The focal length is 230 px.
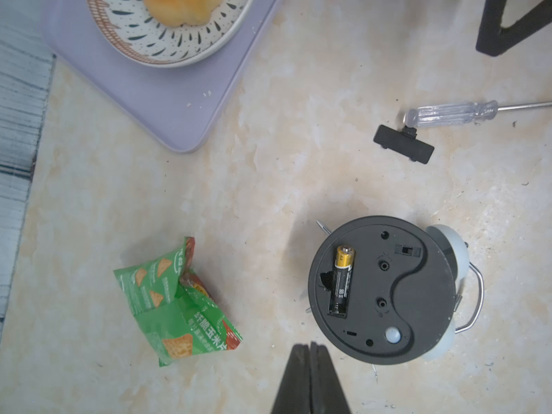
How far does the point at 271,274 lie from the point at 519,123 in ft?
0.871

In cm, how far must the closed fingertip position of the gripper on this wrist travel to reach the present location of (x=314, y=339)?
17.2

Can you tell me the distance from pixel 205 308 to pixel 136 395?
0.190 meters

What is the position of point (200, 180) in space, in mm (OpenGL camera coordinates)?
(-83, 26, -275)

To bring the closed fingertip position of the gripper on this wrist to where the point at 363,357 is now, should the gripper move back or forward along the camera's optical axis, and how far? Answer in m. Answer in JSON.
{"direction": "forward", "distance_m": 0.083}

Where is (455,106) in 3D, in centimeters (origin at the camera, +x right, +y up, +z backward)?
(16.1, 8.5, -19.4)

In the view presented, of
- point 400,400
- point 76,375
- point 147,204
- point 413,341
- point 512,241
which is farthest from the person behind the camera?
point 76,375

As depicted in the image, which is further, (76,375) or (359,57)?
(76,375)

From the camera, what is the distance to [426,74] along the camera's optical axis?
0.203m

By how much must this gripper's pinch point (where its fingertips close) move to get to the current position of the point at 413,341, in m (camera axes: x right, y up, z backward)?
(0.095, -0.042, -0.070)

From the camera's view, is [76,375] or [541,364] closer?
[541,364]

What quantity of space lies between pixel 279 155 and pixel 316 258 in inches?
4.43

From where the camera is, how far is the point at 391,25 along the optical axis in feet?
0.695

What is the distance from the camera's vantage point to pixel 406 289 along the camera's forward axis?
0.163 m

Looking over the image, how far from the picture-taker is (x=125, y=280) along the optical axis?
10.40 inches

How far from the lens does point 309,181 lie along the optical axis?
0.782 ft

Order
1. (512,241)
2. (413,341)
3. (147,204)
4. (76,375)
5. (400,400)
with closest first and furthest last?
(413,341) → (512,241) → (400,400) → (147,204) → (76,375)

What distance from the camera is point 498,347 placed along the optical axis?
18.8cm

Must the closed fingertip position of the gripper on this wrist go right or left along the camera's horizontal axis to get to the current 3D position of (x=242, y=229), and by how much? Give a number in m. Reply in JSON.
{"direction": "left", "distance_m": 0.046}

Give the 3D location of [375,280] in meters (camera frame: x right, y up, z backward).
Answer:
(0.079, -0.055, -0.173)

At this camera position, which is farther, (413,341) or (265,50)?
(265,50)

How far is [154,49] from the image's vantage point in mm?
267

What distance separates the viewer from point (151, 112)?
28.6 cm

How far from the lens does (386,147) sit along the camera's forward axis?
0.213 m

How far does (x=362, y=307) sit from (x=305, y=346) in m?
0.110

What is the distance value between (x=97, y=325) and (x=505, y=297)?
47.1cm

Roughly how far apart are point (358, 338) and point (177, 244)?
0.220m
